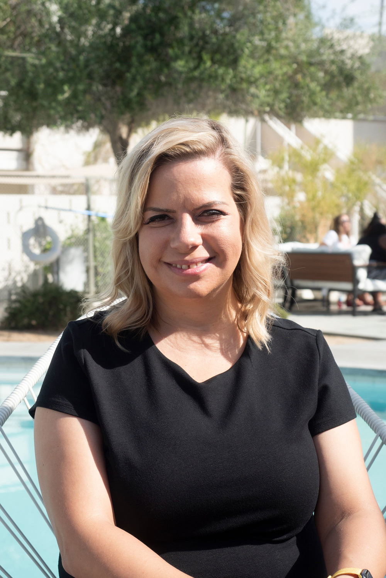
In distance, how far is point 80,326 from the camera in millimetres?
1470

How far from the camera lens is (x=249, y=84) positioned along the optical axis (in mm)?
7520

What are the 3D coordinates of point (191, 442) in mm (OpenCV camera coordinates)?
(-4, 341, 1306)

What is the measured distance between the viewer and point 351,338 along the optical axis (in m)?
6.87

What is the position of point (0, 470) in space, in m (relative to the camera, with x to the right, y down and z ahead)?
(-1.27, 1.20, 3.91)

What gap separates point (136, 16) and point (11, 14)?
1.59 meters

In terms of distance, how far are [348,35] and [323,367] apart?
8615 mm

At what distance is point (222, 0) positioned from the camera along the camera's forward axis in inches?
282

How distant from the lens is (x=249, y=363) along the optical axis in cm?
147

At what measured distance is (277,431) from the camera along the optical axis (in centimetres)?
137

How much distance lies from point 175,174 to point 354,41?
868 centimetres

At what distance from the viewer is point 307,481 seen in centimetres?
135

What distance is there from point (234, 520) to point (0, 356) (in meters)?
4.45

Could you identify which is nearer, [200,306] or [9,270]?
[200,306]

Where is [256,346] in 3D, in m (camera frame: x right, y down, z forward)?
(0.16, 0.15, 1.53)

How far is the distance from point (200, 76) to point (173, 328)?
617 centimetres

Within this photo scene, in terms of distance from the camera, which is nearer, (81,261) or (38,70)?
(38,70)

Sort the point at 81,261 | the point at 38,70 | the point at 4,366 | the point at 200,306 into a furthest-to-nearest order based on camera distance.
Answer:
the point at 81,261 > the point at 38,70 > the point at 4,366 > the point at 200,306

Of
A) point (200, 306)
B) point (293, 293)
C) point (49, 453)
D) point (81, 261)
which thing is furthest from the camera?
point (293, 293)

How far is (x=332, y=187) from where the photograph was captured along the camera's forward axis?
13953 millimetres

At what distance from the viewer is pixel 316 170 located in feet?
44.4

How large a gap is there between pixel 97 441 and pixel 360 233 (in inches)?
572

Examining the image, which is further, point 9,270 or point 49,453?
point 9,270
